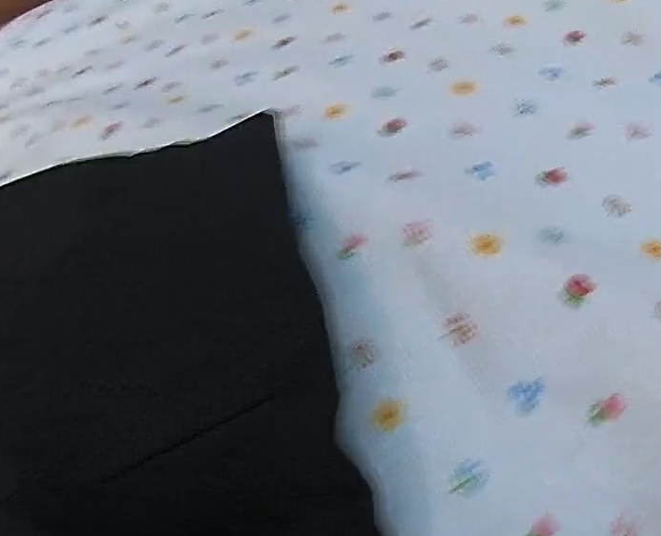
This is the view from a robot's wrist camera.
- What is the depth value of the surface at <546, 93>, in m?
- 0.177 m
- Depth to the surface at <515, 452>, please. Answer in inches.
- 4.5 in
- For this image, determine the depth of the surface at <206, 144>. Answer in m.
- 0.184 m
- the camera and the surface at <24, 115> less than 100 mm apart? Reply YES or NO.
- NO
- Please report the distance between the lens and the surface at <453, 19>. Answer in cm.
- 21.2 cm
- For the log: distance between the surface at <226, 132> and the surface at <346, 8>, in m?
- 0.096 m
